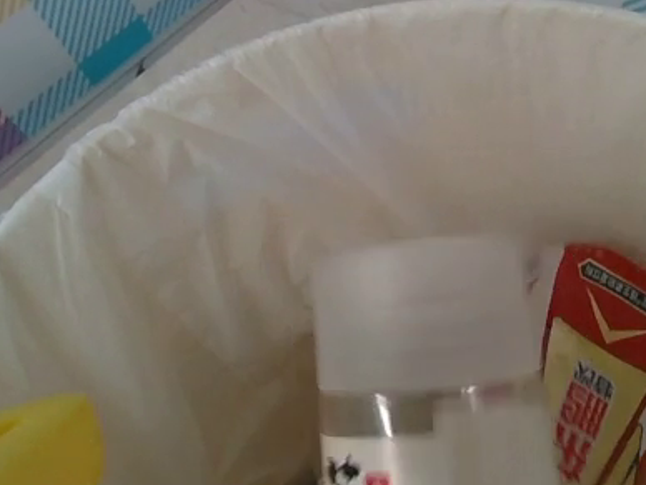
[request] Is it untrue that the red-labelled bottle at (615,344) is not right of the thin liner at (157,327)?
[reply] yes
[request] Picture this frame reflected across its vertical center line. On which side of the red-labelled bottle at (615,344), right or left, does the thin liner at (157,327) land?
[reply] right
